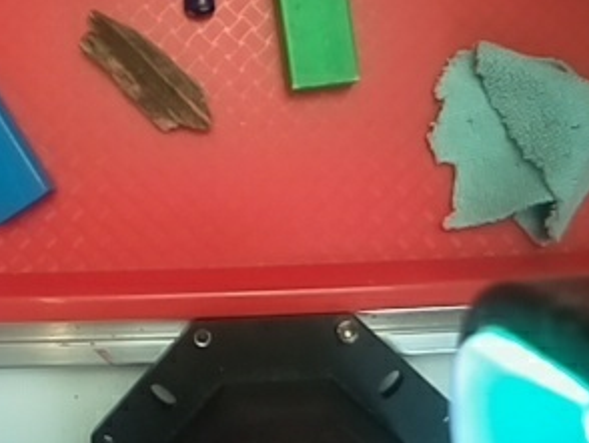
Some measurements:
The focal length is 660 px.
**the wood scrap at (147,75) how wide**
2.5 centimetres

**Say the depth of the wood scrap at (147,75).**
28.8 centimetres

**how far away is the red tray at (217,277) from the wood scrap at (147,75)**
9.2 centimetres

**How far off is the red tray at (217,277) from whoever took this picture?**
28.2 centimetres

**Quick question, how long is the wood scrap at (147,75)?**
7.0 centimetres

